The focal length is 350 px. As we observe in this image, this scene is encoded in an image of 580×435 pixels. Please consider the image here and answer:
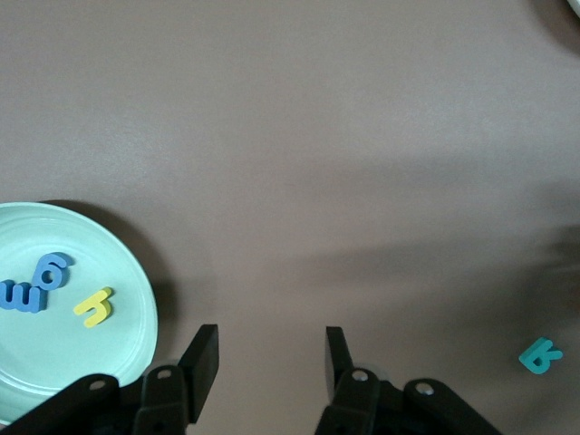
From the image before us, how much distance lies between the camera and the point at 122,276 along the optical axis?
30.6 centimetres

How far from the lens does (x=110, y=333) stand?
12.36 inches

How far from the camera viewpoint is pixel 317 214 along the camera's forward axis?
1.034ft

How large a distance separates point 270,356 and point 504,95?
31.9cm

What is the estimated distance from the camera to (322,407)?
1.129 ft

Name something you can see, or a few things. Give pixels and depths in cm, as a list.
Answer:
- green plate (137,299): 30.8 cm

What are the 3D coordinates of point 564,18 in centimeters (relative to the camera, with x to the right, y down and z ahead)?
(23.3, -17.4, 30.1)

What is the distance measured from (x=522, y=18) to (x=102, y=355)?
473 millimetres

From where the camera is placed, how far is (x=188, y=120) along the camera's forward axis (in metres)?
0.297

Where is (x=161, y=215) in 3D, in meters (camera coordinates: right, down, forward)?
(-0.115, -0.005, 0.307)

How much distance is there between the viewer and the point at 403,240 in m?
0.323

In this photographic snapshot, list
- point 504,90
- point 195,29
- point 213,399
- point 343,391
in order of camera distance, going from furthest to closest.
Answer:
point 213,399 → point 504,90 → point 195,29 → point 343,391

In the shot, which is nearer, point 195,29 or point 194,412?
point 194,412

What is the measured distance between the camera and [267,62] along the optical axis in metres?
0.293

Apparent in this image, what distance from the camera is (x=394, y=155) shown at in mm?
311

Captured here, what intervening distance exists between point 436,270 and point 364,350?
102 millimetres

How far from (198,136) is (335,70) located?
0.426 ft

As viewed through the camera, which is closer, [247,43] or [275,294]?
[247,43]
